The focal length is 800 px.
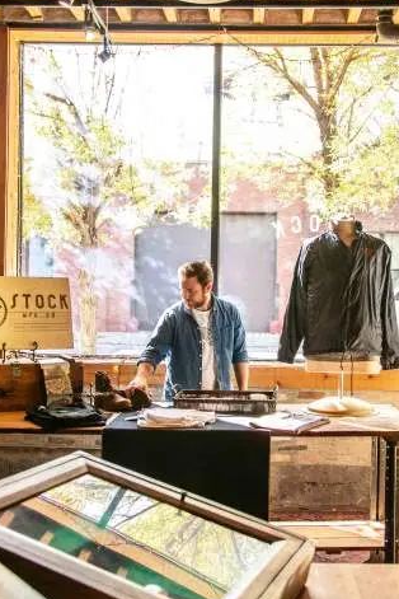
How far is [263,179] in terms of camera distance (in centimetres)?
597

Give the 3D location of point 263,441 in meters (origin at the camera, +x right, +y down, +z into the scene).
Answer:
(0.29, 0.65, 3.67)

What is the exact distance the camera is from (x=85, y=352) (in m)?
5.97

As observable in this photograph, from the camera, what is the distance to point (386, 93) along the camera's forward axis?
5.88 m

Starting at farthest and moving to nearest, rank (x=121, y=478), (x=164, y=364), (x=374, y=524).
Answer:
(x=164, y=364) → (x=374, y=524) → (x=121, y=478)

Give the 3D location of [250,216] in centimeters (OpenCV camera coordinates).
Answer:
(38, -62, 598)

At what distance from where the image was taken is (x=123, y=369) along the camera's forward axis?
18.8 ft

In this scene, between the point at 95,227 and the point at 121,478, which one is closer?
the point at 121,478

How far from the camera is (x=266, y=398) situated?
13.6 ft

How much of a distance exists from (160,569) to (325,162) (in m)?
4.76

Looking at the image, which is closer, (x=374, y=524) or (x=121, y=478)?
(x=121, y=478)

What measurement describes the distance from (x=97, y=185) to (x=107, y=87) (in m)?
0.73

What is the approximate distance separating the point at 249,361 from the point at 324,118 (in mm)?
1854

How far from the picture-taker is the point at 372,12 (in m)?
5.67

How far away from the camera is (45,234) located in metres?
5.97

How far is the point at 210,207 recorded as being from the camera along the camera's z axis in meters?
5.93

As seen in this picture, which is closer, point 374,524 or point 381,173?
point 374,524

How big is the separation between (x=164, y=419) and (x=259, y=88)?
3.12 m

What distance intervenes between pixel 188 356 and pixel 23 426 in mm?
1292

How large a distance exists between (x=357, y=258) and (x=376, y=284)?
0.23m

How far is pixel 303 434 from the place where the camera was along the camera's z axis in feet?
12.4

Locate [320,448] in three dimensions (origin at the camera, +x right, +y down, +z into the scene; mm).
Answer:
(852, 1044, 5684)

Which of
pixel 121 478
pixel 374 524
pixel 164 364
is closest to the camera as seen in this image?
pixel 121 478
